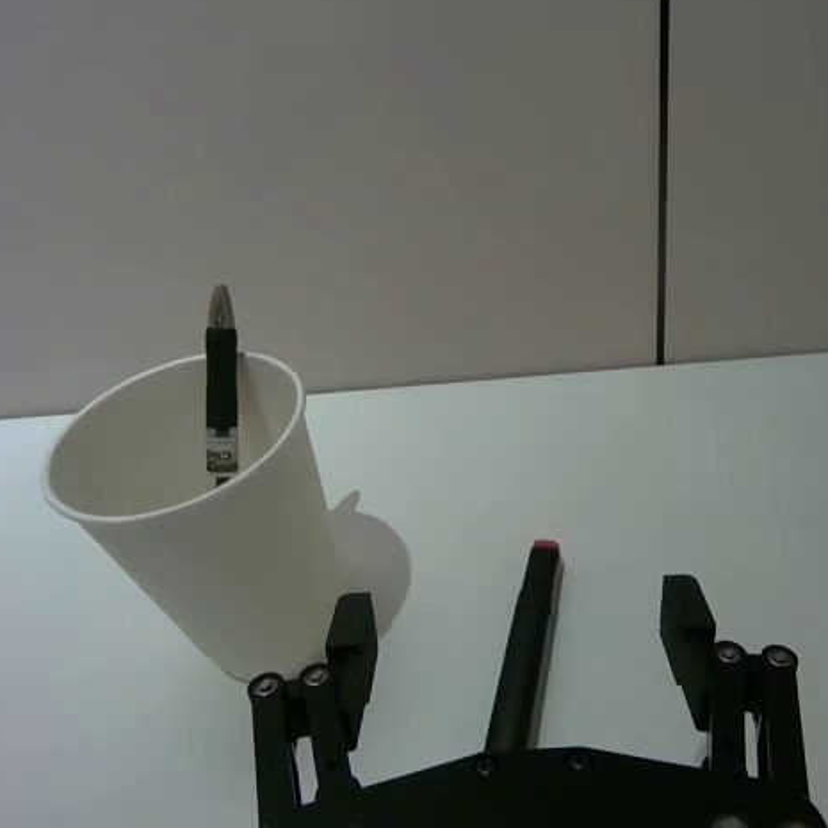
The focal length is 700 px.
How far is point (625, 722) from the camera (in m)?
0.264
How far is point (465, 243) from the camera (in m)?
0.381
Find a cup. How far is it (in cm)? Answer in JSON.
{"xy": [239, 560], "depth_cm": 23.6}
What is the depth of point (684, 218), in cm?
36.9
